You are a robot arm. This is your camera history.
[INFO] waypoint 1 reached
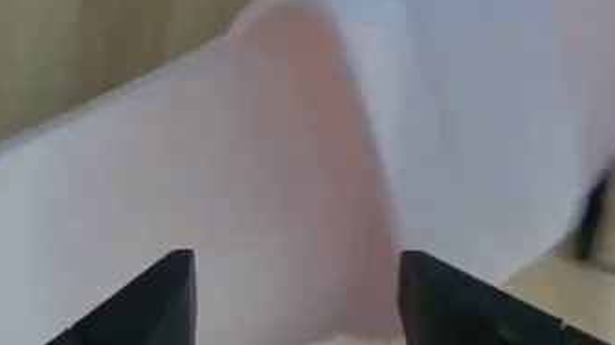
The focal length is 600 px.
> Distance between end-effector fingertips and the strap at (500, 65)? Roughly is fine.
0.11 m
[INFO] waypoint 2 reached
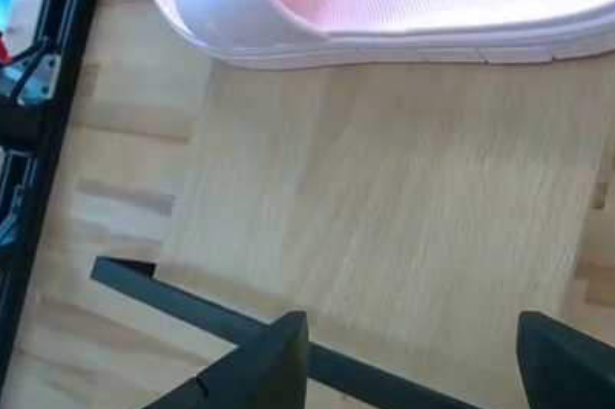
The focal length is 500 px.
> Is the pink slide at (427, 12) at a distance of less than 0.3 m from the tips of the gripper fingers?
yep
